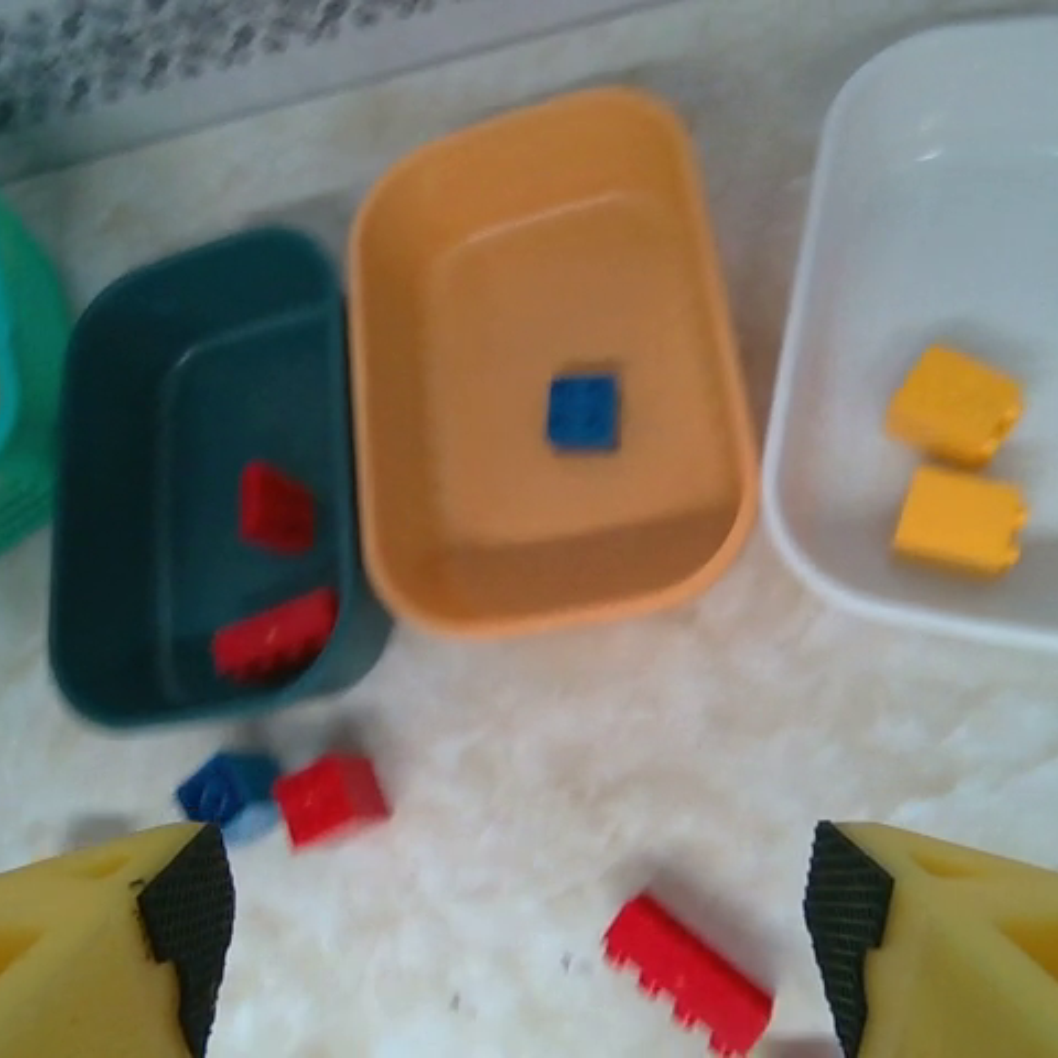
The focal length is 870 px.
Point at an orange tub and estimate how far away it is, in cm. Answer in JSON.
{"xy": [516, 265], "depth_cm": 44.9}
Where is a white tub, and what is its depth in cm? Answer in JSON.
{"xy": [1001, 199], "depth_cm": 38.1}
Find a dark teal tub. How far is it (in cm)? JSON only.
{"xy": [142, 441], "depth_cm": 48.5}
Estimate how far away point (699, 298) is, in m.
0.414
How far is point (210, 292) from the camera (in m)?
0.471
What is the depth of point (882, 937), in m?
0.077
